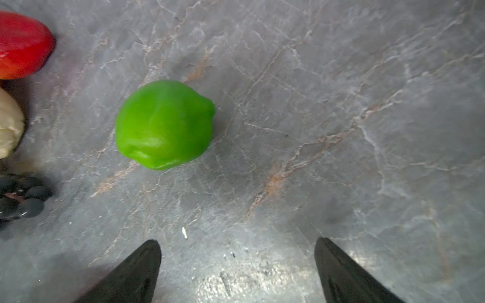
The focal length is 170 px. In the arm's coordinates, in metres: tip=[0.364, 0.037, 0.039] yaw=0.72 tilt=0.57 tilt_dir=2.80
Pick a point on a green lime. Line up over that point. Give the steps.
Green lime: at (164, 119)
Going straight down, the gripper lands at: (250, 225)
Gap right in the image ≈ -0.038 m
Gap up in the image ≈ 0.067 m
Image right, in the arm's axes = (cos(yaw), sin(yaw)) = (cos(0.72), sin(0.72)) = (0.752, 0.659)
Image up, in the arm's axes = (-sin(yaw), cos(yaw)) = (-0.659, 0.752)
Move = gap right × image right + gap up × image up = -0.038 × (0.752, 0.659) + 0.067 × (-0.659, 0.752) = (-0.073, 0.025) m
Target = tip + move = (0.364, 0.037) + (-0.073, 0.025) = (0.291, 0.062) m
Distance to move = √((-0.073)² + 0.025²) = 0.077 m
Lined up to begin with (within 0.02 m)? 0.077 ≥ 0.02, so no
